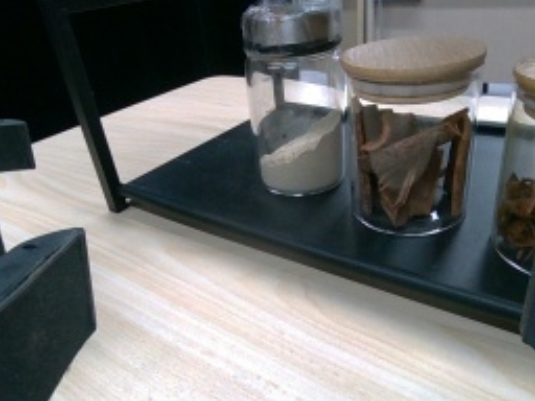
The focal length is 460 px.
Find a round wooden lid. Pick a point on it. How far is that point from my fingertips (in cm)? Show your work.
Where the fingertips would meet: pixel (298, 239), depth ≈ 11.2 cm
Round wooden lid: pixel (427, 59), depth ≈ 20.4 cm
Forward = object depth − fingertip depth = 20.4 − 11.2 = 9.2 cm
Right of the fingertips ≈ 6.5 cm
Down from the fingertips ≈ -7.6 cm
Total distance = √(forward² + right² + down²) = √(9.2² + 6.5² + (-7.6)²) = 13.6 cm
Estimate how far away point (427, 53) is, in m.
0.21
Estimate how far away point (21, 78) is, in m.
0.96
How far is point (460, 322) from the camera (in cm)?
19.6
